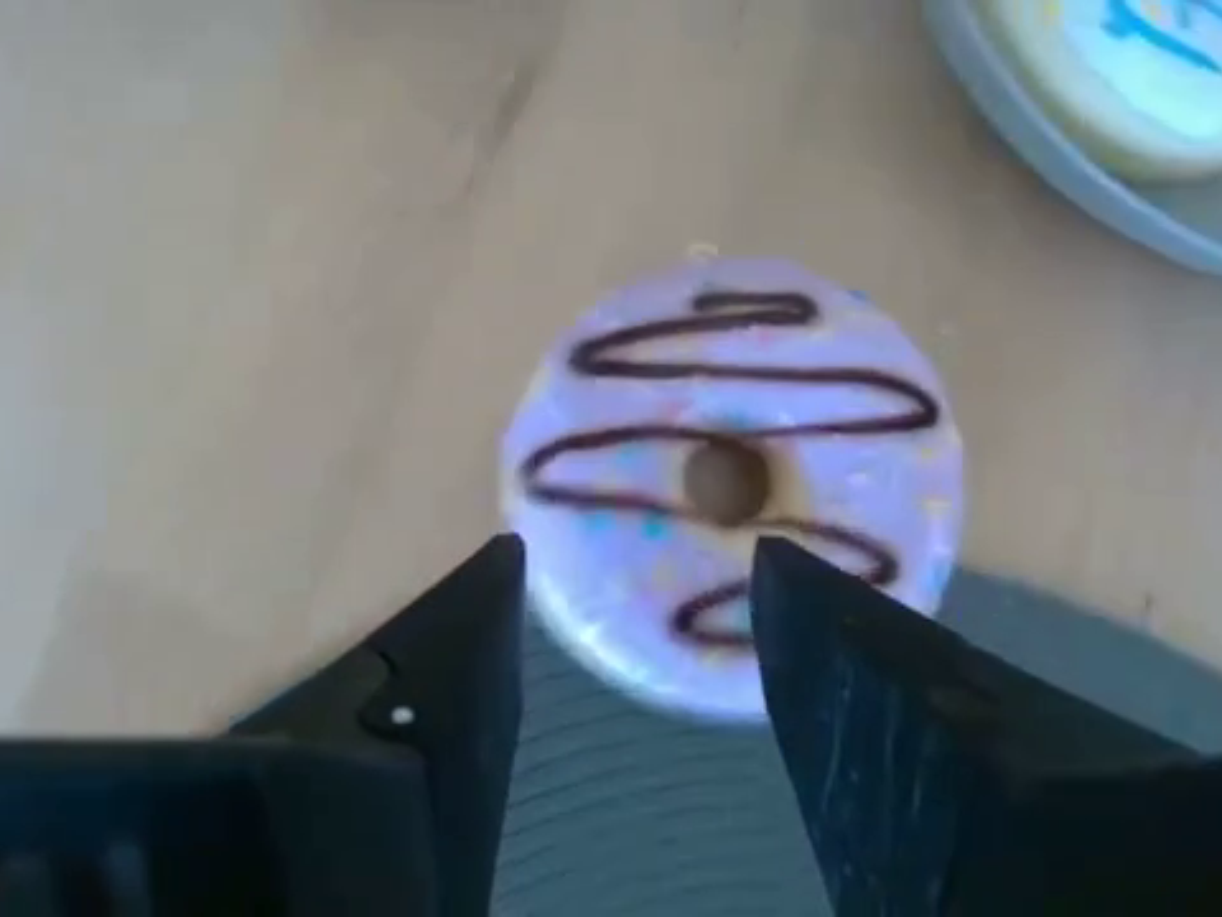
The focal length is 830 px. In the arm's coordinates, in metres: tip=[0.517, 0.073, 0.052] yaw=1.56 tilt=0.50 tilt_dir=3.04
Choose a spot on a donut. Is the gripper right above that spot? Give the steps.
Donut: at (734, 416)
Going straight down, the gripper lands at: (592, 590)
Error right in the picture ≈ 0.026 m
Error up in the picture ≈ 0.032 m
Picture right, in the arm's axes = (cos(yaw), sin(yaw)) = (cos(1.56), sin(1.56)) = (0.011, 1.000)
Picture up, in the arm's axes = (-sin(yaw), cos(yaw)) = (-1.000, 0.011)
Move = error right × picture right + error up × picture up = 0.026 × (0.011, 1.000) + 0.032 × (-1.000, 0.011) = (-0.032, 0.026) m
Target = tip + move = (0.517, 0.073) + (-0.032, 0.026) = (0.485, 0.099) m
Distance to move = √((-0.032)² + 0.026²) = 0.041 m
Lined up (within 0.02 m)? 0.041 ≥ 0.02, so no
